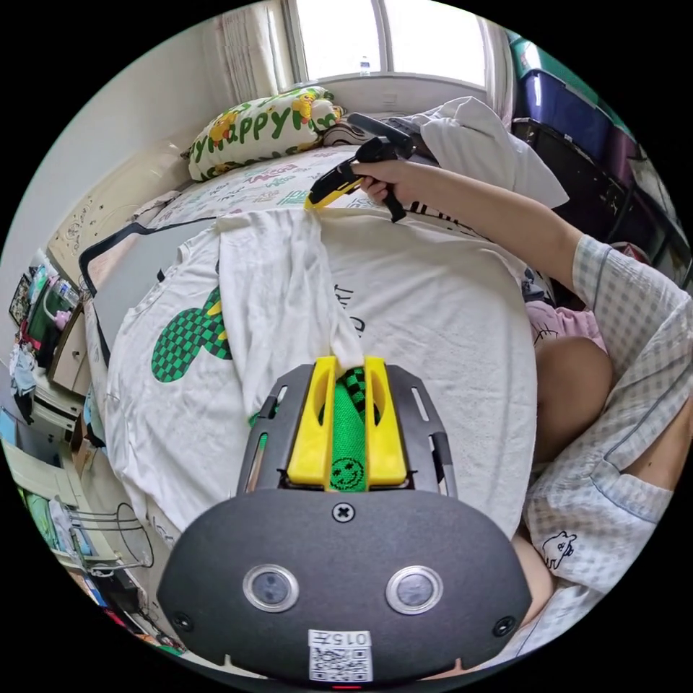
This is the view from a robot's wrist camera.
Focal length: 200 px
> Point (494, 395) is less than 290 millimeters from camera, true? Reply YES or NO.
YES
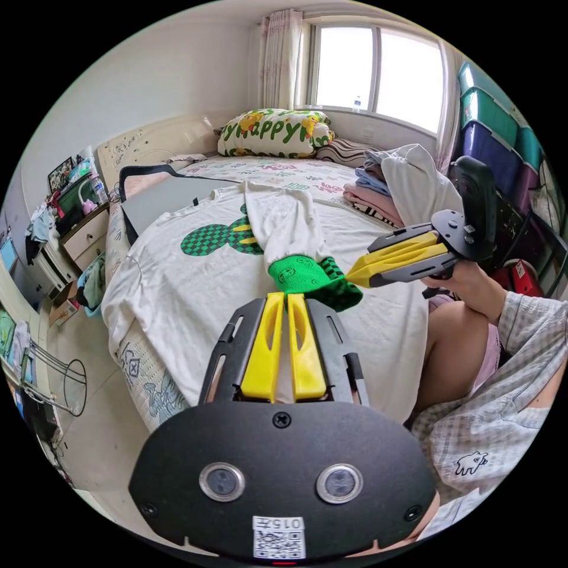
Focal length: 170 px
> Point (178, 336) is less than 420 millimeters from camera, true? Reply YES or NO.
YES
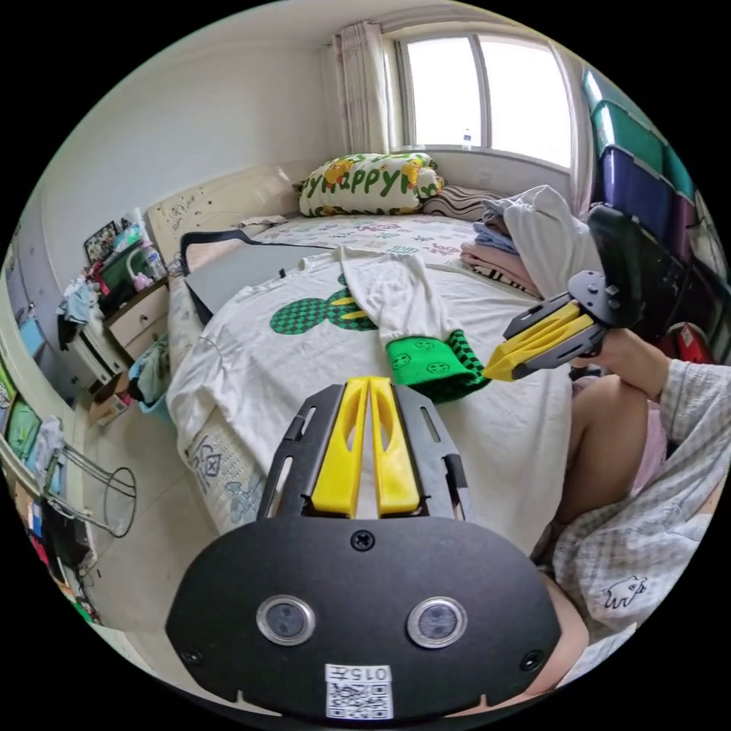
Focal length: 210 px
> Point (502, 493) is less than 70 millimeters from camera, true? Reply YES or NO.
NO
